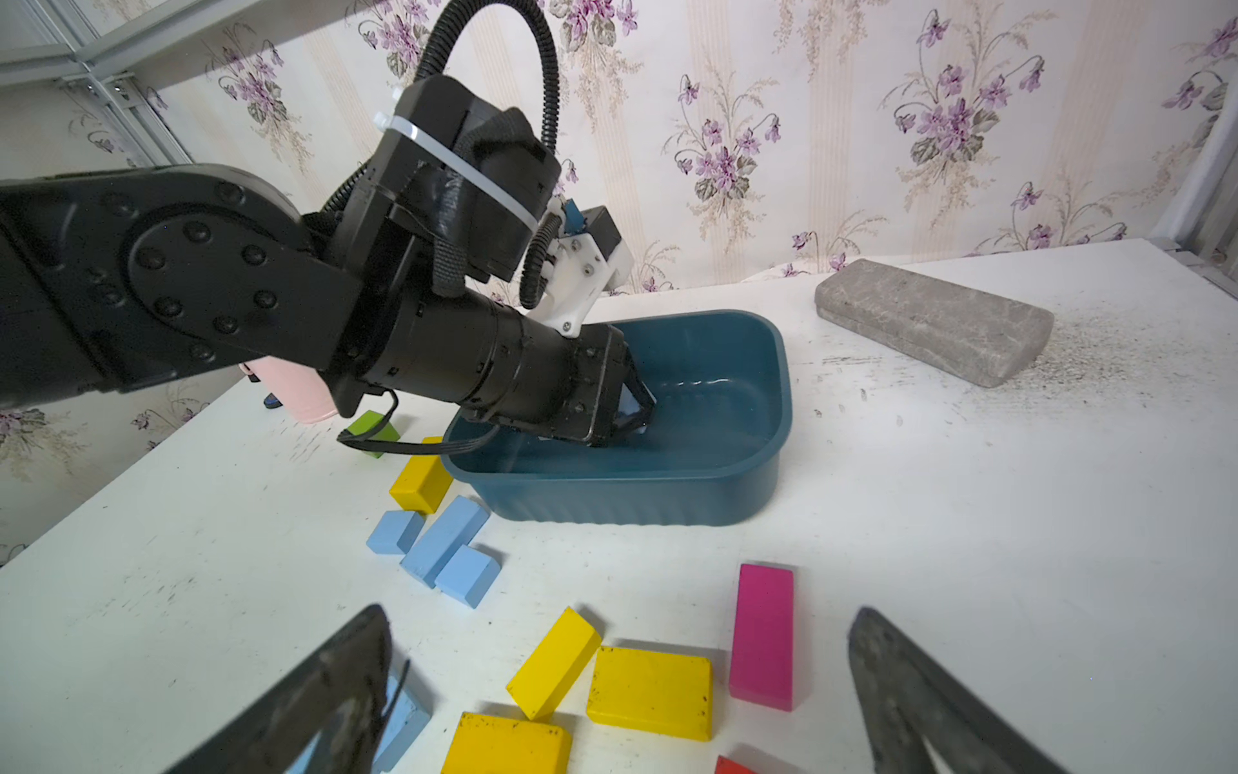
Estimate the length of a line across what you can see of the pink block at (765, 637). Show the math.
True size ≈ 3.0 cm
Endpoints: (733, 637), (794, 637)
Size in pixels = 794 − 733 = 61 px
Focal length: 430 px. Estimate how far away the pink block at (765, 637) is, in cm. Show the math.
Depth = focal length × true size ÷ size in pixels = 430 × 3.0 ÷ 61 = 21.1 cm
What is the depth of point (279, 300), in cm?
15.6
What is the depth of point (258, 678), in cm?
28.9
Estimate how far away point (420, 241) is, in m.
0.184
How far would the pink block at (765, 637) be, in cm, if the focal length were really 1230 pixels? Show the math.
Depth = focal length × true size ÷ size in pixels = 1230 × 3.0 ÷ 61 = 60.5 cm
